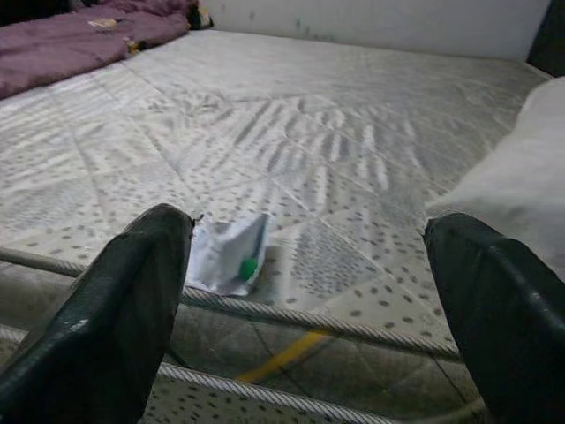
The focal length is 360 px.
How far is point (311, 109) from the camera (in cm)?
68.9
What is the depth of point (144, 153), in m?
0.489
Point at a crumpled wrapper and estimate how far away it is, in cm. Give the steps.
Pixel: (229, 255)
Edges: (221, 294), (233, 221)
Apparent span = sqrt((233 - 221)^2 + (294 - 221)^2) = 74 px
Actual span: about 6.0 cm
Distance from the camera = focal length * actual span / apparent span = 360 * 6.0 / 74 = 29.2 cm
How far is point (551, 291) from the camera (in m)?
0.062
